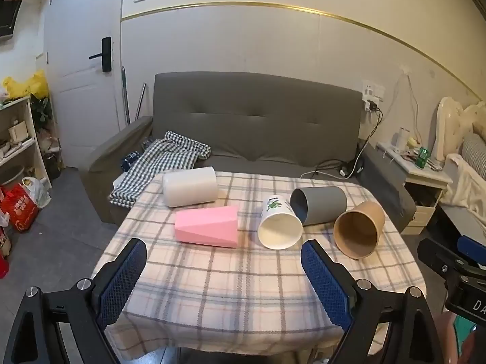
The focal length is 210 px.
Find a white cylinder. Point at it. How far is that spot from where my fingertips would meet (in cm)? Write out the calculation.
Where the fingertips would meet: pixel (223, 238), depth ≈ 13.1 cm
White cylinder: pixel (190, 187), depth ≈ 38.9 cm
Forward = object depth - fingertip depth = 38.9 - 13.1 = 25.8 cm
Right of the fingertips ≈ -6.3 cm
Down from the fingertips ≈ -2.9 cm
Straight-line distance = √(forward² + right² + down²) = √(25.8² + (-6.3)² + (-2.9)²) = 26.7 cm
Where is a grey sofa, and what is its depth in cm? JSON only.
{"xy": [255, 122], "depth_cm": 102.8}
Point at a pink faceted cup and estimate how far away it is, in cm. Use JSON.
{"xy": [206, 226], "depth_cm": 30.4}
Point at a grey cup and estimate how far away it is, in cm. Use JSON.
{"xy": [321, 204], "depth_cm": 34.5}
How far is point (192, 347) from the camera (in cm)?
22.6
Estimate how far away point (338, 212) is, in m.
0.36
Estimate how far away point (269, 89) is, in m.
0.96
